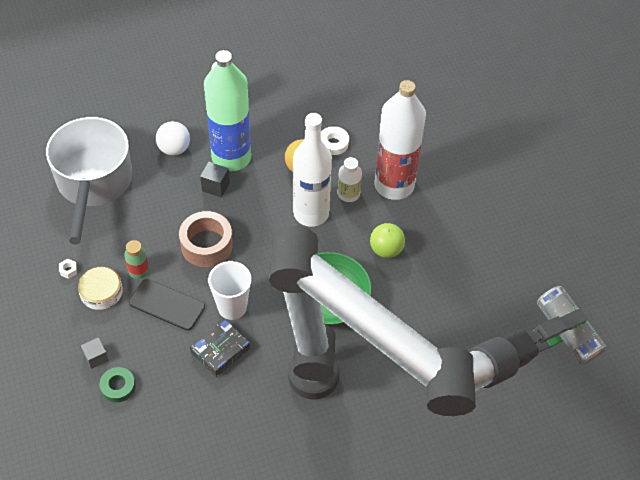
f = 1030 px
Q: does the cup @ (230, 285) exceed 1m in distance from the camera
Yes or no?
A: yes
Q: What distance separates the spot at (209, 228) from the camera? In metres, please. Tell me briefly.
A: 2.17m.
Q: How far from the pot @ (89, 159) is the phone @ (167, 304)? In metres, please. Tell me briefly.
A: The distance is about 0.42m.
